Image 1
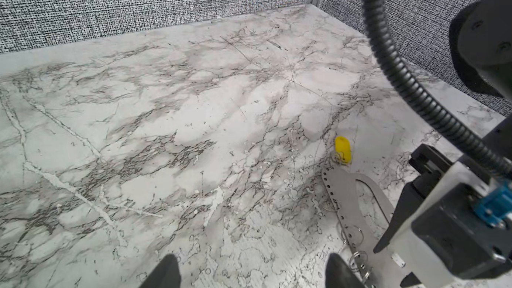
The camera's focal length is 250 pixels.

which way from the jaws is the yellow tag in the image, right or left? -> right
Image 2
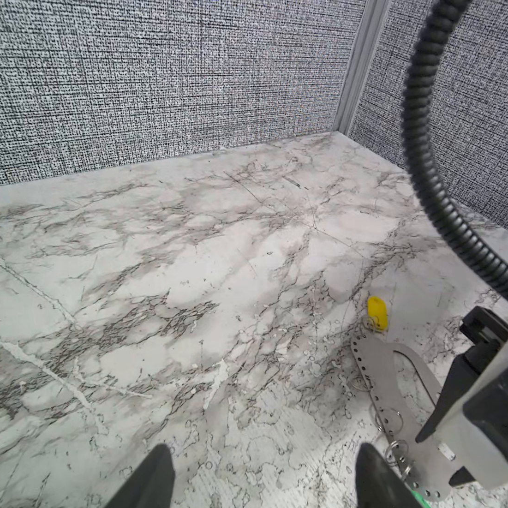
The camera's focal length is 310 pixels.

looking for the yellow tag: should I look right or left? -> right
